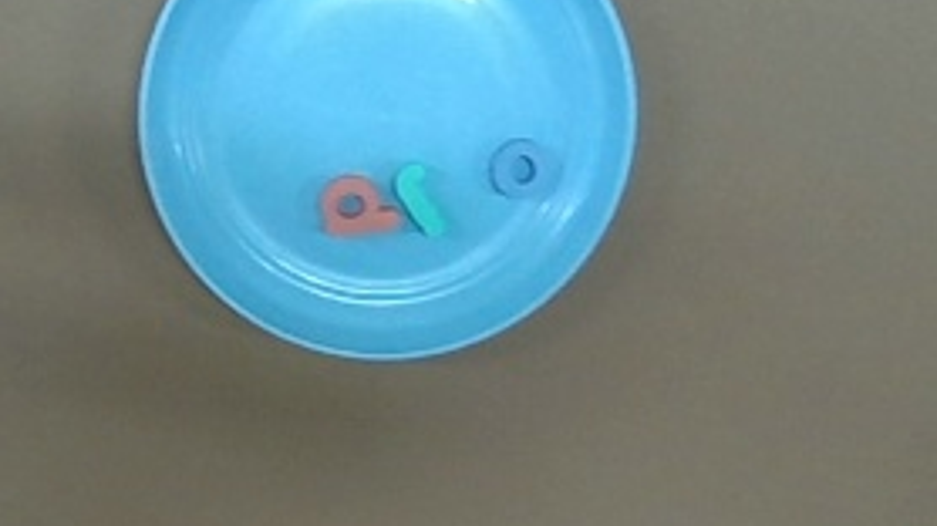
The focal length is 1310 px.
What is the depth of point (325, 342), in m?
0.542
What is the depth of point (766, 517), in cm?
59.9
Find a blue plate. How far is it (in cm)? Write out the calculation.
Pixel: (389, 102)
Opposite edges: (139, 114), (635, 114)
Size in the image = 635 - 139 = 496 px
Real size ≈ 19.8 cm
Distance = focal length × real size / size in the image = 1310 × 19.8 / 496 = 52.3 cm
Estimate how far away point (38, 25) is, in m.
0.530
